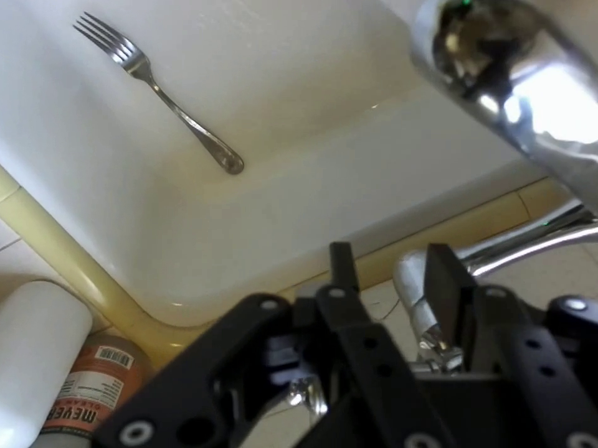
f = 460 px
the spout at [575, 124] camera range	11.6 centimetres
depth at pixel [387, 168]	43.6 centimetres
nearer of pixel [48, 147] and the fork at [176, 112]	pixel [48, 147]
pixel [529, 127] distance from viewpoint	11.5 centimetres
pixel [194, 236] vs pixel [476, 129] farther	pixel [194, 236]
